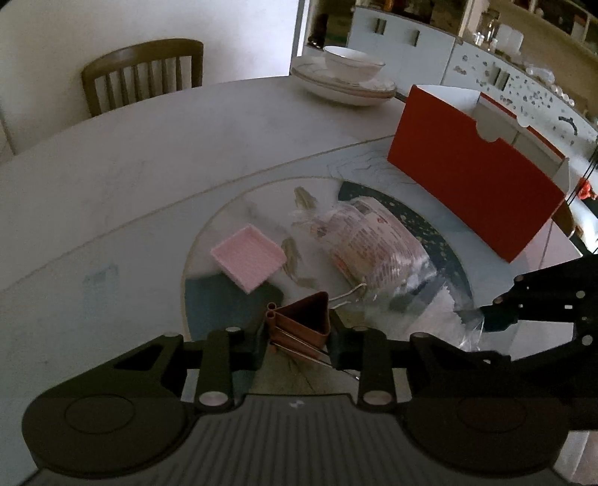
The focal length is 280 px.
Which of the two, the surface at 462,59 or the surface at 228,357, is further from the camera? -> The surface at 462,59.
How far from the surface at 370,159 is the surface at 280,245? -> 0.190 metres.
Report the depth value at the surface at 301,61. -> 0.454 metres.
What's the distance from my viewpoint to the surface at 280,245? -> 0.233 metres.
What's the camera-distance offset of the surface at 339,22 beyond the surface at 335,391? -> 1.866 metres.
